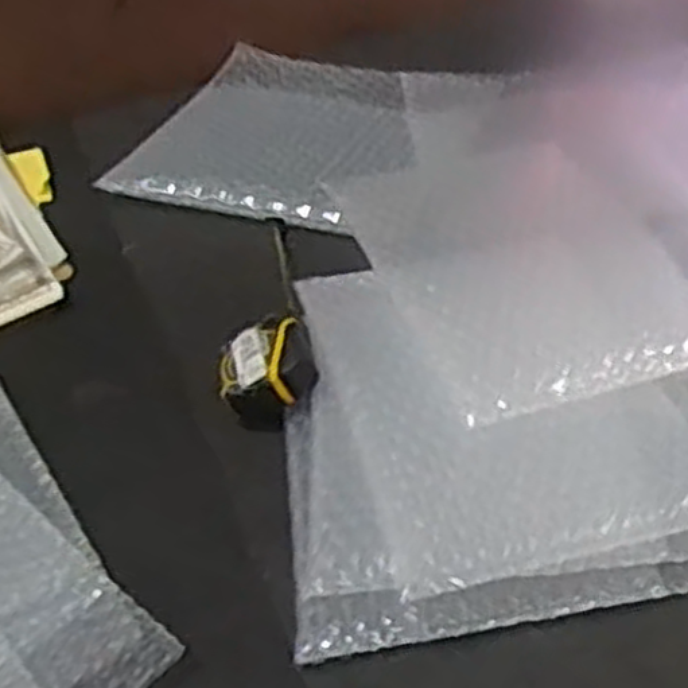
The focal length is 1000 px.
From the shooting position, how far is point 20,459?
59.6 centimetres

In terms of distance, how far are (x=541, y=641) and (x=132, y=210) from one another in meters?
0.482

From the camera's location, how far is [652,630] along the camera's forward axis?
0.454 m

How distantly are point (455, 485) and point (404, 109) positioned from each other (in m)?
0.429

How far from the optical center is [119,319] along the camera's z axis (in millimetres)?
683

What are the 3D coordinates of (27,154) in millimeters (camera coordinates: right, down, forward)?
(-257, -155, 867)

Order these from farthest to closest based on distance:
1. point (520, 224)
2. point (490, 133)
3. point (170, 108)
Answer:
point (170, 108)
point (490, 133)
point (520, 224)

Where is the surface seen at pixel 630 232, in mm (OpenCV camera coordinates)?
(186, -73, 638)

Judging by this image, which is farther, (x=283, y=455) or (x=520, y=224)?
(x=520, y=224)

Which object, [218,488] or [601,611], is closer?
[601,611]

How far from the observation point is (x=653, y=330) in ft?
1.813

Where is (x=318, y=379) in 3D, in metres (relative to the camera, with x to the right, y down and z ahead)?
(-0.014, 0.020, 0.582)

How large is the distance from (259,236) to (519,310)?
226mm

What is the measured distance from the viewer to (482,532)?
1.539ft

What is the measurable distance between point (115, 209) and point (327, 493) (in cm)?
36.8

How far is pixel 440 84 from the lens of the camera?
2.818 ft

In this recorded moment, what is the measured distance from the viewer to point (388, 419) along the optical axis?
0.528 metres

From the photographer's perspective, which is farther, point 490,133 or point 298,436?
point 490,133

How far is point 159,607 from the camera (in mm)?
508

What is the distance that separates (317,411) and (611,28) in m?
0.607

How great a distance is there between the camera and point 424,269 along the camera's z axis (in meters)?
0.611

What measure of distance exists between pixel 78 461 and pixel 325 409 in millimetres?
156

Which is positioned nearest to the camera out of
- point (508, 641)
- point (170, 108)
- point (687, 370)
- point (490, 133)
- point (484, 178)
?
point (508, 641)
